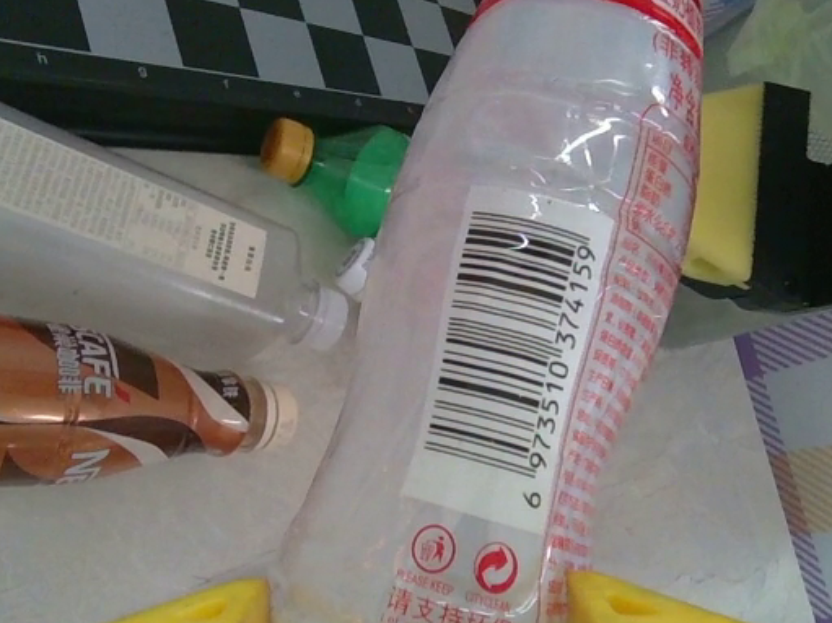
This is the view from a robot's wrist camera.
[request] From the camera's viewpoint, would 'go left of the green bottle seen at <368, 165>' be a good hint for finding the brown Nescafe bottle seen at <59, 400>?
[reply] Yes.
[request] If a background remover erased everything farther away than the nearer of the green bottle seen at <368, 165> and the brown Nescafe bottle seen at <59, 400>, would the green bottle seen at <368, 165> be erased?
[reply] Yes.
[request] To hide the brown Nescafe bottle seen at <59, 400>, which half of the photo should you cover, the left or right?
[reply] Left.
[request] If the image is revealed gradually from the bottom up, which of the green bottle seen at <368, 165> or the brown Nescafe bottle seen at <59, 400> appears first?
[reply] The brown Nescafe bottle.
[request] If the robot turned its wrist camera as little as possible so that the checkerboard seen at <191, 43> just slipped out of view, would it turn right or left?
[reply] Right.
